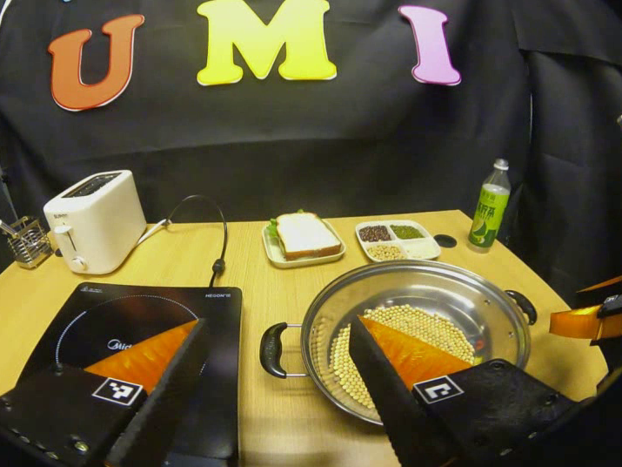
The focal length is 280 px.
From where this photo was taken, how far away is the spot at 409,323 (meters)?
The camera is 0.325 m from the spot at 409,323.

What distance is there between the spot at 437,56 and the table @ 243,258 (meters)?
The distance is about 0.756 m.

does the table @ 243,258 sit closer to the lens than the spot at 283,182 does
yes

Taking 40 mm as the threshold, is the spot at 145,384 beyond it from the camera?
yes

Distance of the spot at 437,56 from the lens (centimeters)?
It's 54.9 cm away.

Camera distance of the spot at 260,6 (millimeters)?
The spot at 260,6 sits about 431 mm away.

